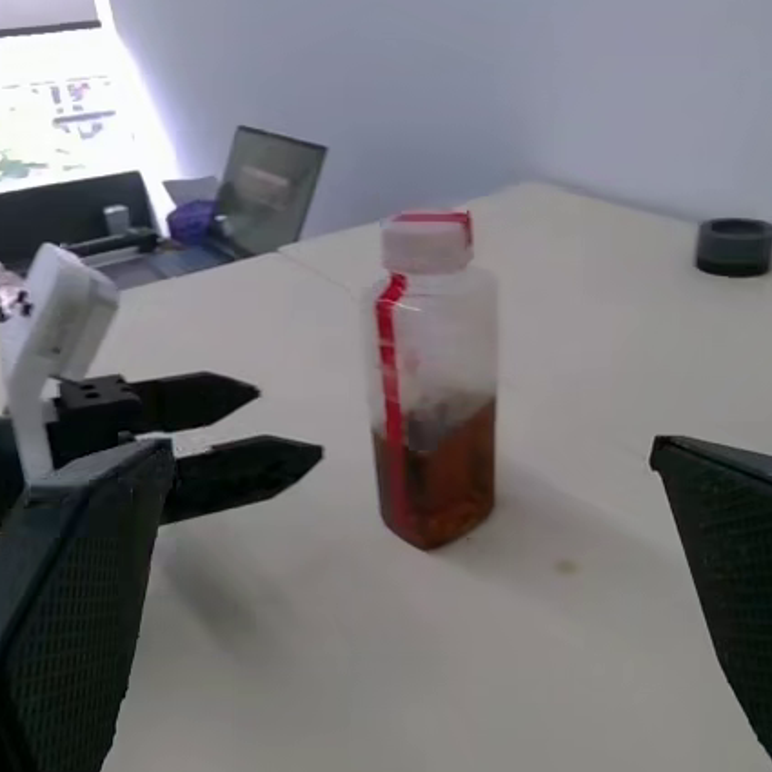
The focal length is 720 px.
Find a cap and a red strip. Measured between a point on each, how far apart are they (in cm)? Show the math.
Cap: at (425, 242), depth ≈ 28.4 cm
Red strip: at (384, 309), depth ≈ 29.7 cm
Offset across the image ≈ 3.0 cm
Depth offset = 29.7 - 28.4 = 1.3 cm
Total distance = √(offset across the image² + depth offset²) = √(3.0² + 1.3²) = 3.3 cm
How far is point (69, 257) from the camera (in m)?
0.26
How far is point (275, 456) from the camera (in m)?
0.30
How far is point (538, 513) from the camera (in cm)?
37.0
